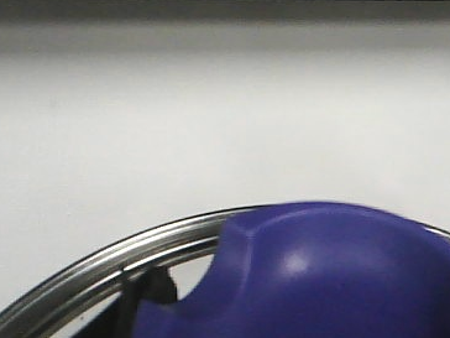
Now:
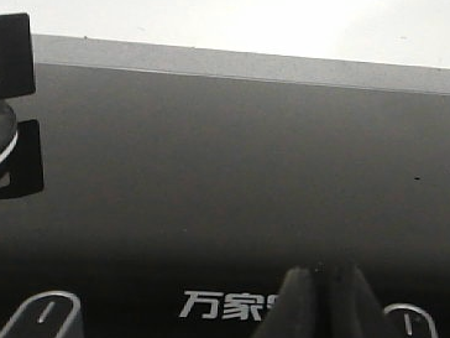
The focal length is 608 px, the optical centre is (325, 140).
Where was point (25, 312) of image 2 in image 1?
out of view
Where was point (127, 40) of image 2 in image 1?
out of view
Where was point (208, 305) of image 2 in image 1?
out of view
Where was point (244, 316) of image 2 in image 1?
out of view
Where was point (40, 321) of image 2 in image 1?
out of view
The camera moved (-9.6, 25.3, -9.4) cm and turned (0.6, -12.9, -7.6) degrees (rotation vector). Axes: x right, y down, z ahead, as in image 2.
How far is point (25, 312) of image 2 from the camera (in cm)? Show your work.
In image 1: out of view, so can't triangulate
Depth ≈ 16.2 cm
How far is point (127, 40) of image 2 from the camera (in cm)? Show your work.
In image 1: out of view, so can't triangulate
Depth ≈ 55.2 cm
